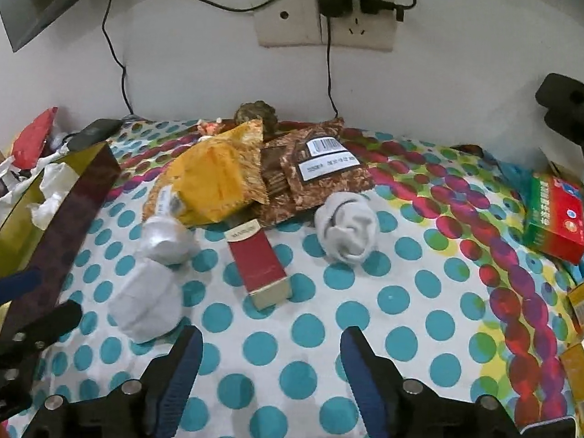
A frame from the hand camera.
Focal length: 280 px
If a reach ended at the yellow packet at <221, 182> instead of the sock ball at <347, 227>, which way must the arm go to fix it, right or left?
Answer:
right
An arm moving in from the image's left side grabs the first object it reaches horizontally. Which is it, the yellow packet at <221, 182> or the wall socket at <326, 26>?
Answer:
the yellow packet
